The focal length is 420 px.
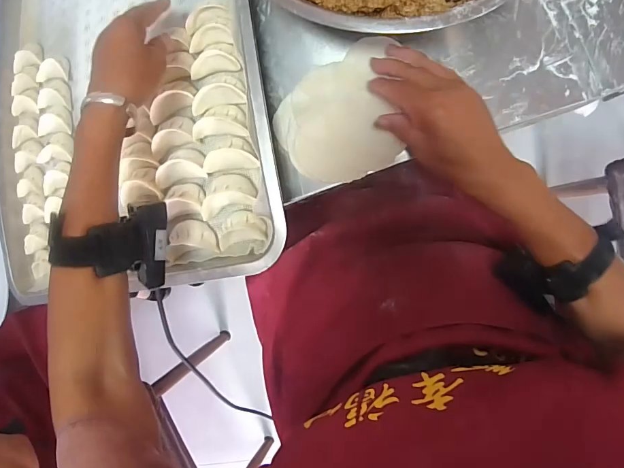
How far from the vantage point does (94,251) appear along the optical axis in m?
0.263

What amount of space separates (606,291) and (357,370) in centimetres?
20.8

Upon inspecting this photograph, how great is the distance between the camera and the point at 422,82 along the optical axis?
0.306 metres

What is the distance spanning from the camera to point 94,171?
0.270 meters

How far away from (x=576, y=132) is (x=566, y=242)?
0.786 m

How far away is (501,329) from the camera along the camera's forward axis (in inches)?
12.12

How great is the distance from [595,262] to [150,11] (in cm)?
41.9

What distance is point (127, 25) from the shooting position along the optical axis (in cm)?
29.1

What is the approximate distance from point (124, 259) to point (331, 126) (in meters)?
0.213

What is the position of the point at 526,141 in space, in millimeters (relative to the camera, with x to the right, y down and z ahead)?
(517, -222, 907)

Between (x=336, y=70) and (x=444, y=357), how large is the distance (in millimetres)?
269

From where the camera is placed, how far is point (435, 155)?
12.06 inches

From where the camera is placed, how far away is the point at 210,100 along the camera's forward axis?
0.382m

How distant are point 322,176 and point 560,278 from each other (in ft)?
0.742

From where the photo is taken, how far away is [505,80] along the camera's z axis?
350 millimetres

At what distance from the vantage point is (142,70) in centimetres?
29.3

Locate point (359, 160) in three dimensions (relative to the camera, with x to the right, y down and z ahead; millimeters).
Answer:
(43, -66, 374)

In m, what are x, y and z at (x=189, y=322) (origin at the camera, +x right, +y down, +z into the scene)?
(-0.328, 0.236, 1.069)
